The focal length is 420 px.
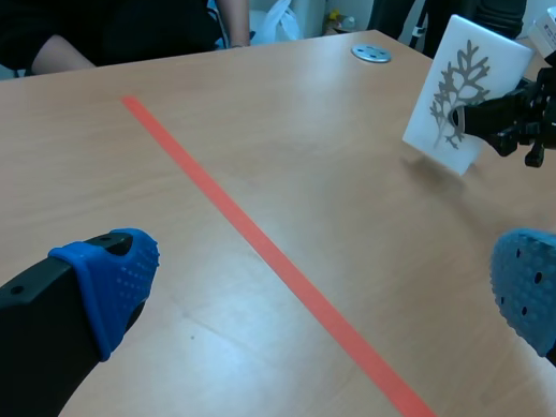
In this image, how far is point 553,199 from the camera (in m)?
0.518

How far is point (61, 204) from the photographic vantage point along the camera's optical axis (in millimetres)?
395

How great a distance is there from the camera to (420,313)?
1.163 feet

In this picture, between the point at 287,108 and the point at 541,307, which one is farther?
the point at 287,108

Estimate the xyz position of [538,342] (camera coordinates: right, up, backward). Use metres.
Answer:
(0.060, -0.031, -0.093)

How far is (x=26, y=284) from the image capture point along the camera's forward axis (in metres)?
0.077

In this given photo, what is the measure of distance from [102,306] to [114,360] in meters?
0.229

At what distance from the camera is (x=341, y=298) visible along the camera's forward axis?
1.165 ft

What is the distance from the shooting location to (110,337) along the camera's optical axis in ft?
0.306

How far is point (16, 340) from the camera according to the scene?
0.228 ft

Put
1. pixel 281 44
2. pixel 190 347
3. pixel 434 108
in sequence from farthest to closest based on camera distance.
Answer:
1. pixel 281 44
2. pixel 434 108
3. pixel 190 347

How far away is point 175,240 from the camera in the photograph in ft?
1.249

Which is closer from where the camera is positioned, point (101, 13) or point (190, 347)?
point (190, 347)

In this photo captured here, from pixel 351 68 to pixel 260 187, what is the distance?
389mm

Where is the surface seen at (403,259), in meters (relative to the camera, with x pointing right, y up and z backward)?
(0.121, -0.050, -0.401)

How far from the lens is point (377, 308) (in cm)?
35.2

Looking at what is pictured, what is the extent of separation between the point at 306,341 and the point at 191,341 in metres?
0.086

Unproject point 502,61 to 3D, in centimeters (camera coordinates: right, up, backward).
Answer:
(22.0, 14.4, -40.9)

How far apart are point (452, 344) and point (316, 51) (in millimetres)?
591

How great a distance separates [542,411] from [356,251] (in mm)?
194

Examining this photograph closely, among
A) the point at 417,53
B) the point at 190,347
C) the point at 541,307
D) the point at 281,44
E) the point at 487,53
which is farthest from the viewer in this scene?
the point at 417,53

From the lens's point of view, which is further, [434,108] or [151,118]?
[151,118]

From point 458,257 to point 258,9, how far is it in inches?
93.08
